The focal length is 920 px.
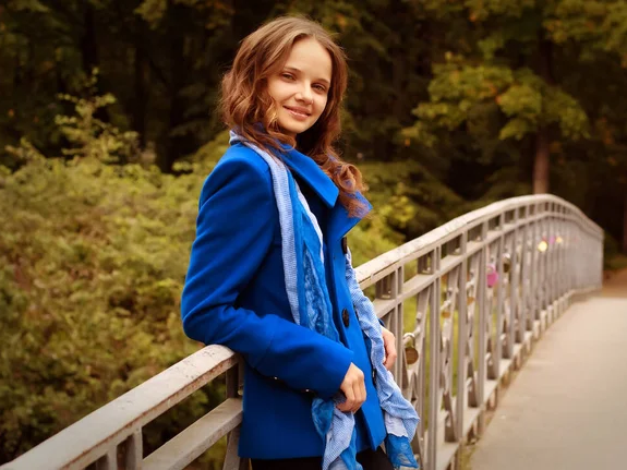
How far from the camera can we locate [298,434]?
6.70 ft

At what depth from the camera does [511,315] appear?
645 centimetres

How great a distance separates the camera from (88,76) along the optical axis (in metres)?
19.2

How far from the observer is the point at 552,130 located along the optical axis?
2192 cm

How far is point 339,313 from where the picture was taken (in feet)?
6.97

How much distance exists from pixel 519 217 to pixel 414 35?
47.6ft

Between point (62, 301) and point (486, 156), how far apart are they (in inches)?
626

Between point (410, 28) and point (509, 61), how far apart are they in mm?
2425

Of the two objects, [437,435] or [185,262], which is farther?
[185,262]

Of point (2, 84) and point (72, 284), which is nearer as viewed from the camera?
point (72, 284)

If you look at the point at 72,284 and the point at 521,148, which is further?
the point at 521,148

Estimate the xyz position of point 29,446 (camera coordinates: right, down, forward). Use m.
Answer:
(-2.60, 1.94, 8.44)

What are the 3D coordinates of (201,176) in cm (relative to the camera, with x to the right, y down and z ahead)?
(-155, -81, 1272)

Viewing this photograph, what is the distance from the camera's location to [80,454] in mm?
1349

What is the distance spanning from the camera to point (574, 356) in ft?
22.8

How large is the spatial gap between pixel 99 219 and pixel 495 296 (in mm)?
5359

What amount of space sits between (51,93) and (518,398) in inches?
633

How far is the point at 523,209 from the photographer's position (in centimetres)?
822

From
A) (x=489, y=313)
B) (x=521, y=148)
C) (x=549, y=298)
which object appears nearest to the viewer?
(x=489, y=313)

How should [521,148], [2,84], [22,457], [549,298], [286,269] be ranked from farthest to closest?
1. [521,148]
2. [2,84]
3. [549,298]
4. [286,269]
5. [22,457]

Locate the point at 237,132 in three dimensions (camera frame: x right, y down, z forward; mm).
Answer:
(-176, -236, 2115)

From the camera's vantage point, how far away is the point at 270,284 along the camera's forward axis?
2010mm

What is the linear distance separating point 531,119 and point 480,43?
2046 mm
